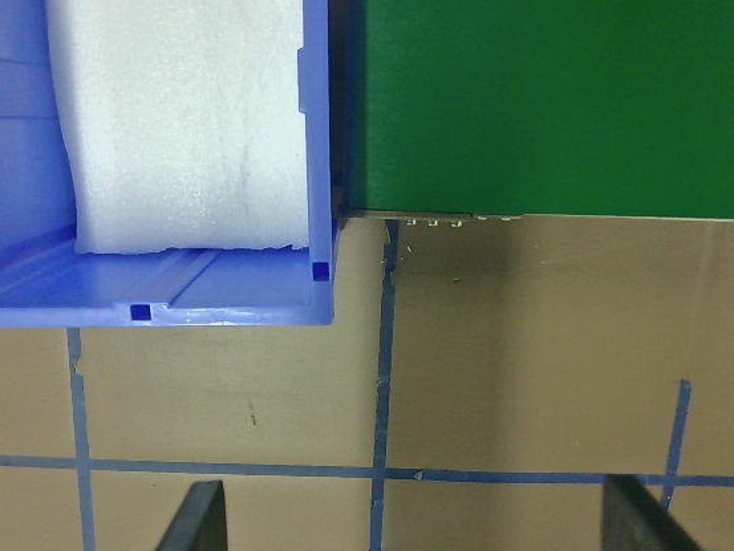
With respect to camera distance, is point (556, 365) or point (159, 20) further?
point (556, 365)

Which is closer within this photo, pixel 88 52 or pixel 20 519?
pixel 88 52

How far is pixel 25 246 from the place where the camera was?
36.6 centimetres

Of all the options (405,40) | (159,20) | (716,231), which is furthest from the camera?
(716,231)

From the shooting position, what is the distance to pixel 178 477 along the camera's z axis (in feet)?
1.648

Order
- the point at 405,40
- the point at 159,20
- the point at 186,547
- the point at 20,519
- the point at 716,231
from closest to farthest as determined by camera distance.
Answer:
the point at 186,547 → the point at 405,40 → the point at 159,20 → the point at 716,231 → the point at 20,519

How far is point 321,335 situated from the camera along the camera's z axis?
474 millimetres

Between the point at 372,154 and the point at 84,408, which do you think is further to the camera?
the point at 84,408

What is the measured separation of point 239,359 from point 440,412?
0.538ft

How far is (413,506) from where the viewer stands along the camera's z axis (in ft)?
1.684

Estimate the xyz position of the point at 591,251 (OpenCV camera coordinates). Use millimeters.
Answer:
(167, -18, 461)

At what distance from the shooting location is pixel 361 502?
0.511 metres

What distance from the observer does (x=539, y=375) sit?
48.6cm

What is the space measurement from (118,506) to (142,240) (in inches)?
9.47

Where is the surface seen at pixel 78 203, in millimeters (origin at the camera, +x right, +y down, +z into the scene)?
(-191, -48, 406)

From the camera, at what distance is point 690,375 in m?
0.488

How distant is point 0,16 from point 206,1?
116 millimetres

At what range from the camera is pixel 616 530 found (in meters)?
0.136

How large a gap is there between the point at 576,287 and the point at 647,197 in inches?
4.32

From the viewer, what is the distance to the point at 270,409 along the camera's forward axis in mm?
489

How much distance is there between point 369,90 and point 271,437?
11.23 inches

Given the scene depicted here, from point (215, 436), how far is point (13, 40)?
312mm

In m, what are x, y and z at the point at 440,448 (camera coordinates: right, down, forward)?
(0.059, 0.140, 0.500)
